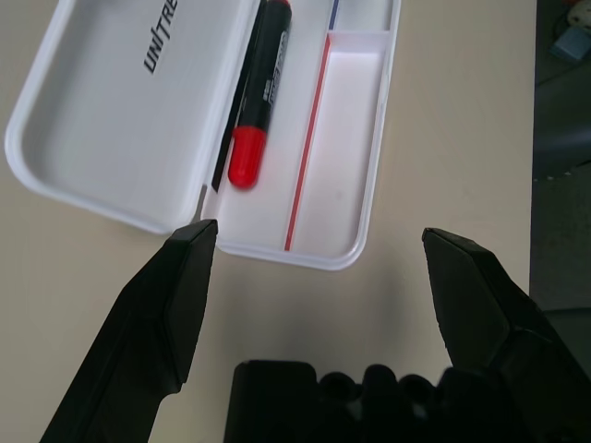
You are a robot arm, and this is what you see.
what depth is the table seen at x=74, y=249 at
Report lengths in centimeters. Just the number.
21.6

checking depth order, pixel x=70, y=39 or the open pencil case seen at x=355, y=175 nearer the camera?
pixel x=70, y=39

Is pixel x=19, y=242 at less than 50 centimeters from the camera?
yes

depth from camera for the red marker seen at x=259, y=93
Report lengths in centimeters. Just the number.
20.5

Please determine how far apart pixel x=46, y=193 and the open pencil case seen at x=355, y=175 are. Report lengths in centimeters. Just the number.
13.9

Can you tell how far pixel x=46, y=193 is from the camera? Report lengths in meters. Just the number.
0.135

